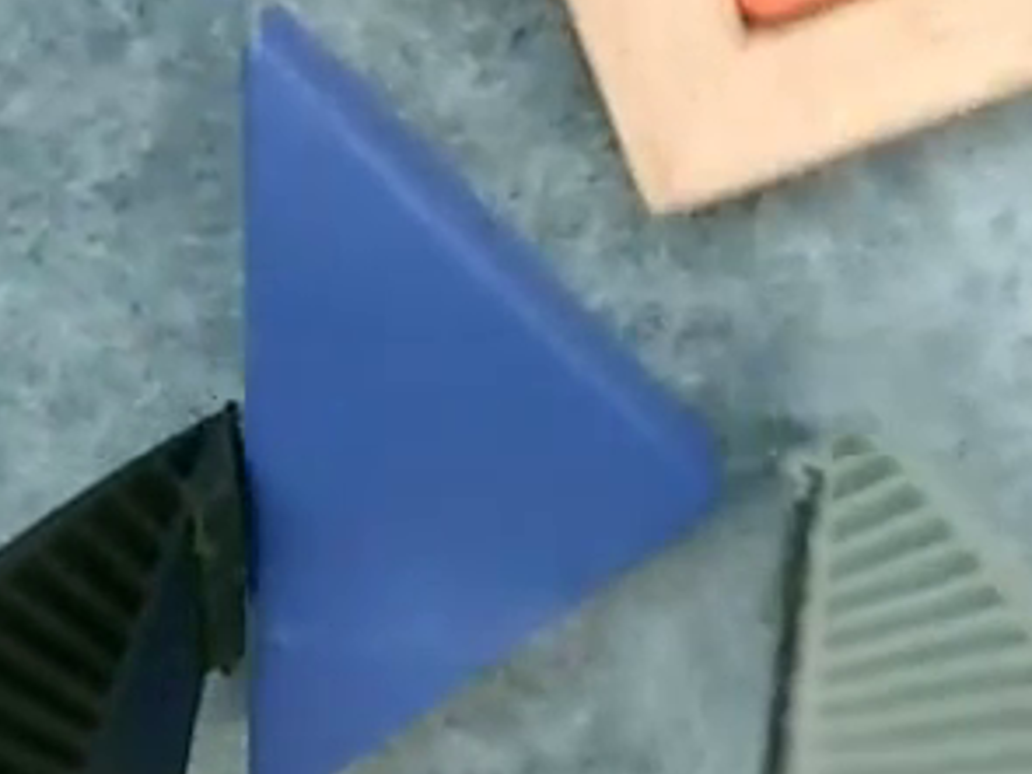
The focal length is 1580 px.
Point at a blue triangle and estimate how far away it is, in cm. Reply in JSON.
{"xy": [418, 408], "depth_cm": 11.4}
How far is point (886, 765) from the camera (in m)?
0.086
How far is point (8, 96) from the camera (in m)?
0.112
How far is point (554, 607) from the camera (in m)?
0.120
